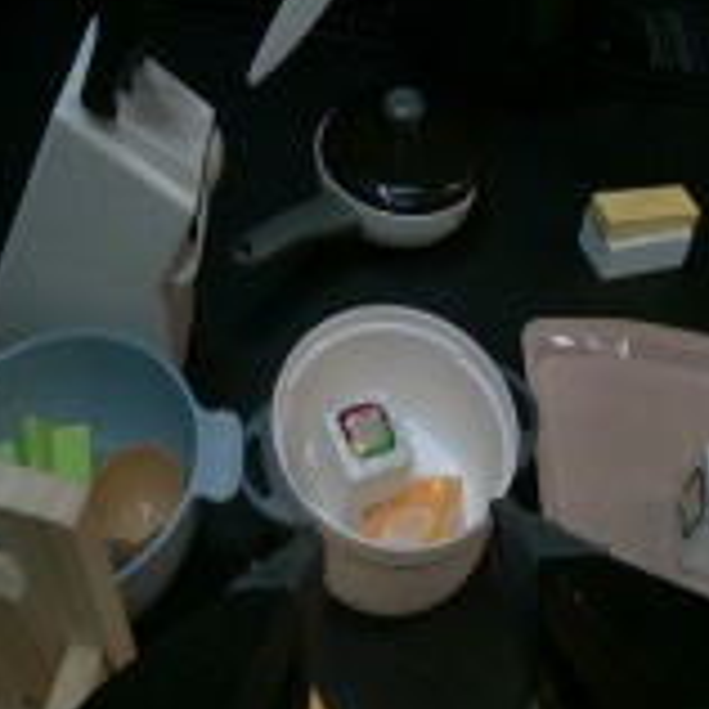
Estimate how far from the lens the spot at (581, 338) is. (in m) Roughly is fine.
approximately 0.48 m

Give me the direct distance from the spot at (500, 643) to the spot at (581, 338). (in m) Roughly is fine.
approximately 0.19 m

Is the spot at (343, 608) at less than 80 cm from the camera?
yep

